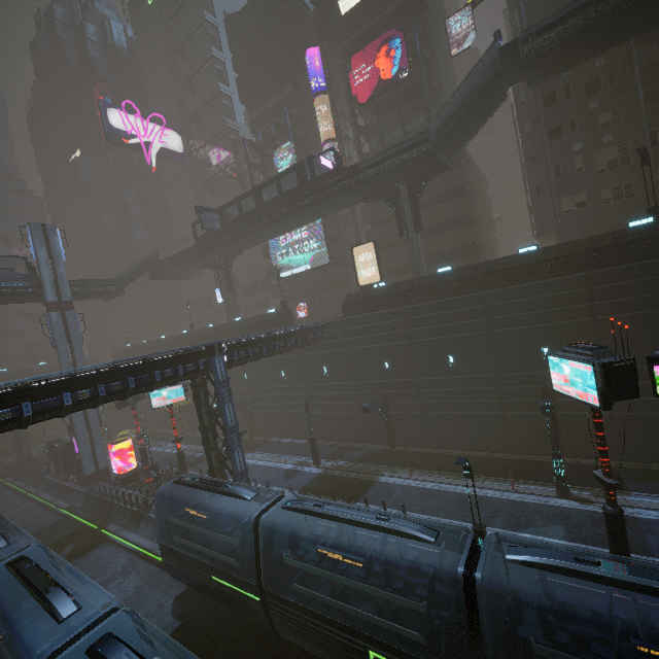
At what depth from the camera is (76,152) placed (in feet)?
252

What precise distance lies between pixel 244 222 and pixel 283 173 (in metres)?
7.20

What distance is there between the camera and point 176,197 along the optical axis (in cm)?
6612

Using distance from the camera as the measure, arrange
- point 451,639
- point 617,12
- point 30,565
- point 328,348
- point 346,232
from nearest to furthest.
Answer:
point 451,639 → point 30,565 → point 617,12 → point 328,348 → point 346,232

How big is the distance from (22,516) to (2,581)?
2620cm

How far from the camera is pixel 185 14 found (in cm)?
5853

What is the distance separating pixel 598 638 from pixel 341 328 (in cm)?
2463

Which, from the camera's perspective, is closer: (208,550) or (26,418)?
(26,418)

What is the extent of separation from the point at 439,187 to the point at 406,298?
14930mm

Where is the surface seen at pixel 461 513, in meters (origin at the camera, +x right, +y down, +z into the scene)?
(7.44, 10.34, 18.53)

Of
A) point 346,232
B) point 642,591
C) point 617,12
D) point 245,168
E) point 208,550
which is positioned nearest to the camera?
point 642,591

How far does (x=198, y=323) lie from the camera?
67750 millimetres

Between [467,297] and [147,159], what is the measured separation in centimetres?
5827

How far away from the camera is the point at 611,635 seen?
8219 mm

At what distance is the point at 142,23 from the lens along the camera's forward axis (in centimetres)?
6469

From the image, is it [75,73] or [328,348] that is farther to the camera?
[75,73]

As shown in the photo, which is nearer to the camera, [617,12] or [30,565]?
[30,565]

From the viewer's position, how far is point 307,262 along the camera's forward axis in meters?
44.5

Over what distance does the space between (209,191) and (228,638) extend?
62.9 m

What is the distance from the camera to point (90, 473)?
33.8 m

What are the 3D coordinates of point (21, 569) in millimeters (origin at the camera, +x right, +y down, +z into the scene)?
(-11370, 8865, 12148)

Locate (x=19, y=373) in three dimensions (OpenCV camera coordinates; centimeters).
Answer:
(-5756, 811, 6109)

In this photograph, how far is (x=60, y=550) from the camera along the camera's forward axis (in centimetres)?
2481
